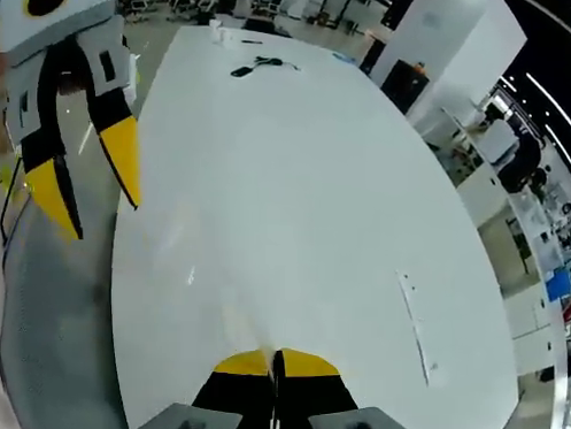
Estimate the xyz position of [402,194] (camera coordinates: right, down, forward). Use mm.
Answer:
(356, -64, 679)

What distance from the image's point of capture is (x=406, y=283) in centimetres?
49.8

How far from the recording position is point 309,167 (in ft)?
1.959

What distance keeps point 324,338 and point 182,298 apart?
0.806 feet

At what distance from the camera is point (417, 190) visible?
0.732m

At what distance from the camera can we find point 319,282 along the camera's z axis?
0.430 metres

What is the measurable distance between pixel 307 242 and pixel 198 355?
0.287 metres

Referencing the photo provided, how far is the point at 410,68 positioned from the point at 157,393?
9.710 ft

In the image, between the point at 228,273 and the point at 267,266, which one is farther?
the point at 267,266

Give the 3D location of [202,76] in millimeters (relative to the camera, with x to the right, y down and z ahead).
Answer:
(-281, -491, 718)

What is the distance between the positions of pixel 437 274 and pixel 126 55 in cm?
72.4

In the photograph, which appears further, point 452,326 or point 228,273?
point 452,326

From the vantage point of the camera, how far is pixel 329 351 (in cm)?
36.2

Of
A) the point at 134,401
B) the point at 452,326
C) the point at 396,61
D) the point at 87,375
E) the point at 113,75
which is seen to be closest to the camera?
the point at 113,75

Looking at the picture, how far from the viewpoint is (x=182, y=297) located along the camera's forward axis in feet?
1.106

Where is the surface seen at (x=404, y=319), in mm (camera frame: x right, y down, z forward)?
(262, 220, 444)

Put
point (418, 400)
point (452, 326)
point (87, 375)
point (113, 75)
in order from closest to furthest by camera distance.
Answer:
point (113, 75) → point (87, 375) → point (418, 400) → point (452, 326)

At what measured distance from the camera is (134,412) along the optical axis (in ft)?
0.686

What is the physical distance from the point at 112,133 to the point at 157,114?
21.95 inches

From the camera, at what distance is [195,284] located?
355 mm

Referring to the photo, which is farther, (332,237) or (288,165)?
(288,165)

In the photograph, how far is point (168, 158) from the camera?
47.6 cm

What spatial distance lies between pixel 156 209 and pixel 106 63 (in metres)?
0.348
